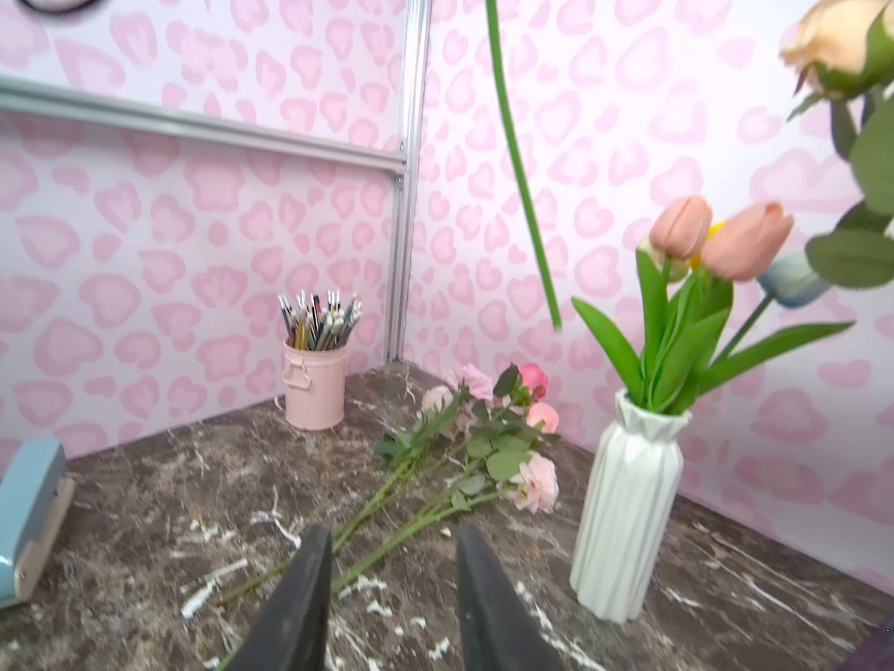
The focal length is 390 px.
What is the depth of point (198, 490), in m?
0.45
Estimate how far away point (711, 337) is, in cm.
27.6
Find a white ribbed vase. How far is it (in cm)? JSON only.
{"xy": [638, 460], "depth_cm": 30.4}
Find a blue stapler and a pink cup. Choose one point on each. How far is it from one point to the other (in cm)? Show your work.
Blue stapler: pixel (4, 557), depth ≈ 30.1 cm
Pink cup: pixel (311, 370), depth ≈ 55.4 cm
Difference in the image plane ≈ 21.3 cm
Depth difference = 55.4 - 30.1 = 25.3 cm
Straight-line distance = √(difference in the image plane² + depth difference²) = √(21.3² + 25.3²) = 33.1 cm
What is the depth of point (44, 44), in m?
0.45
